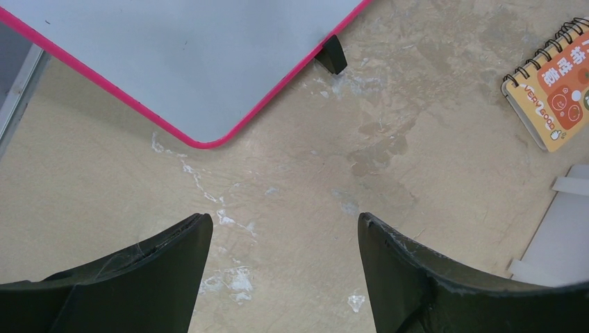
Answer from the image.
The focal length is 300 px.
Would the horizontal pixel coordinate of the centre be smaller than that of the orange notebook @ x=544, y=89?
yes
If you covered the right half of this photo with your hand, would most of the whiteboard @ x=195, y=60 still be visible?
yes
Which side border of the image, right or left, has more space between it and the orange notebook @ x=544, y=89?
left
